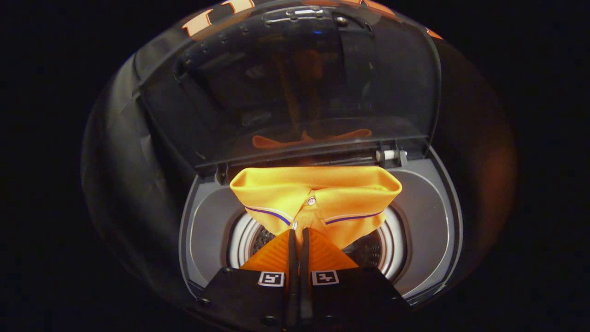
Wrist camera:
hey which is further back, pixel (419, 166) or pixel (318, 266) Answer: pixel (419, 166)
How far away from the viewer does pixel (398, 150) sit, in inches? Leave out the unit. Answer: 6.1
Farther one, pixel (278, 244) or pixel (370, 146)? Answer: pixel (370, 146)
What's the straight distance from pixel (370, 146) over to pixel (278, 244), in inches? Leave out the unit. Answer: 6.1
Is pixel (382, 142) nearer to the point the photo was taken from than pixel (175, 158)? Answer: yes
Distance of pixel (318, 266) relative to pixel (419, 166), in inches? Leave out the unit. Answer: 7.0
distance pixel (398, 150) and pixel (175, 158)
I need it in inches. Leave out the unit. Answer: 29.4
